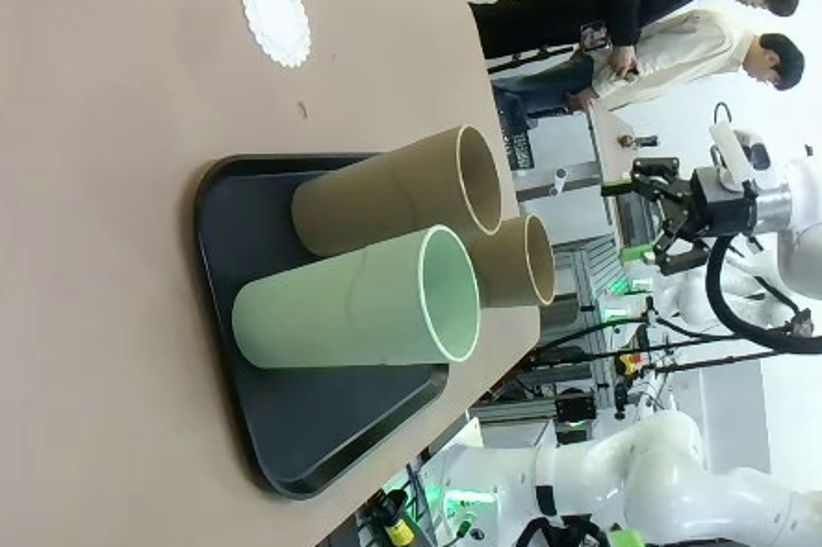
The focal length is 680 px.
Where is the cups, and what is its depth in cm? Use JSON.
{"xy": [353, 303], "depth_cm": 40.7}
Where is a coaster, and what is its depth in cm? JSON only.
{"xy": [279, 17], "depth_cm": 54.7}
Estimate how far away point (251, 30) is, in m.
0.509
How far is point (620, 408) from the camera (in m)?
2.294
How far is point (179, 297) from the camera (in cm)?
41.6
